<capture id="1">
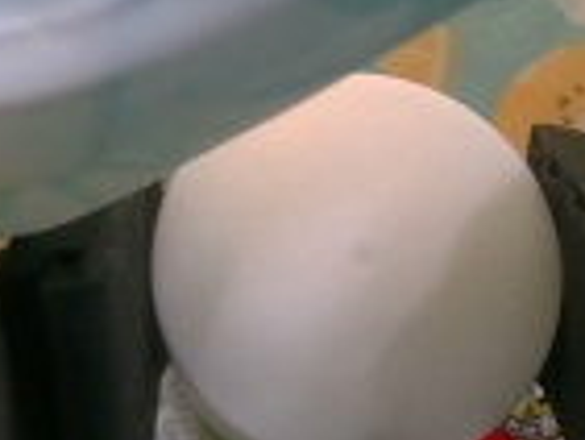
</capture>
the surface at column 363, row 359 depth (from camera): 8 cm.
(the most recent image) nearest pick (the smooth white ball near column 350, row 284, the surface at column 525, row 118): The smooth white ball near column 350, row 284.
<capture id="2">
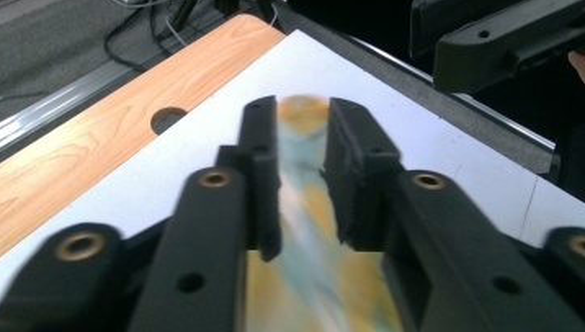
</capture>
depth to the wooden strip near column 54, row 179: 36 cm.
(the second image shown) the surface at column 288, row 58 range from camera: 51 cm.
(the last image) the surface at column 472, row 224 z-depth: 7 cm.
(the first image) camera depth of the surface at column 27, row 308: 8 cm.
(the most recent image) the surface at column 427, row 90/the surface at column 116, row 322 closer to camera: The surface at column 116, row 322.
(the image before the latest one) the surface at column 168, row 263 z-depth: 8 cm.
